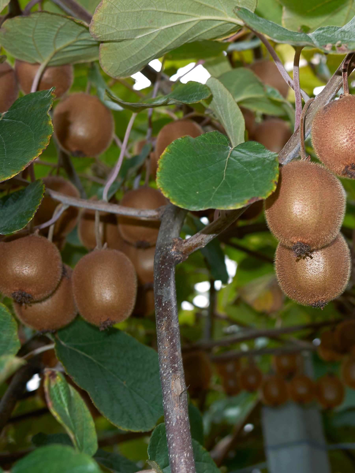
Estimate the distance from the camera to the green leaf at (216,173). 46.5 centimetres
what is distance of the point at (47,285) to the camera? 60.6 centimetres
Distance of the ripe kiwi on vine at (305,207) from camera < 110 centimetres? Yes
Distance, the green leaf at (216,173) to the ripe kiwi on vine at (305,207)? 6.4 centimetres
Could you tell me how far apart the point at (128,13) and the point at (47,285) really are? 23.9 centimetres
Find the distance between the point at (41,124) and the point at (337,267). 24.4 centimetres
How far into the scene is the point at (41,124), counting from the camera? 52.2 centimetres
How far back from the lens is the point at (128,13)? 55.0 centimetres
